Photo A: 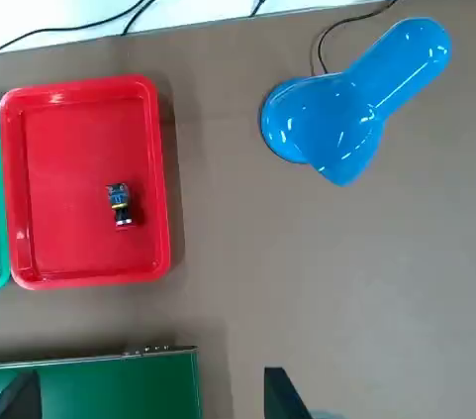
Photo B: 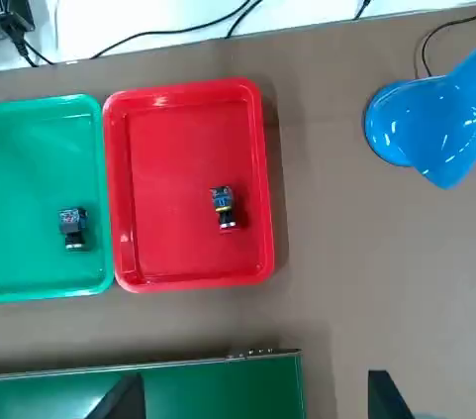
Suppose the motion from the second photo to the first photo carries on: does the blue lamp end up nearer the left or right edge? Left.
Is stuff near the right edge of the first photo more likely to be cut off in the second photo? Yes.
